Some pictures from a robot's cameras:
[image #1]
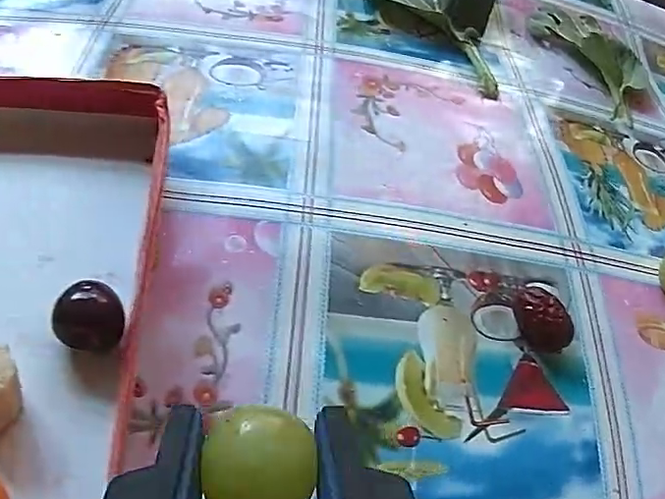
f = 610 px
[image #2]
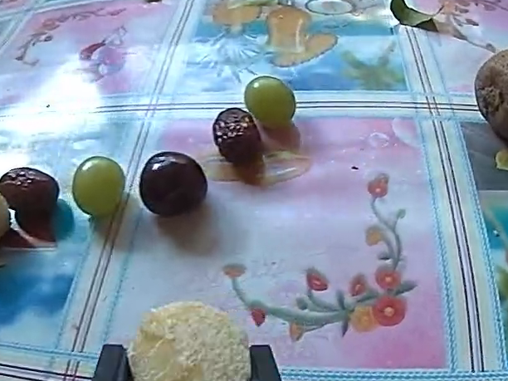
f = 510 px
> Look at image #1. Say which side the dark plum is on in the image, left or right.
left
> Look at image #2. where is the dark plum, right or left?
left
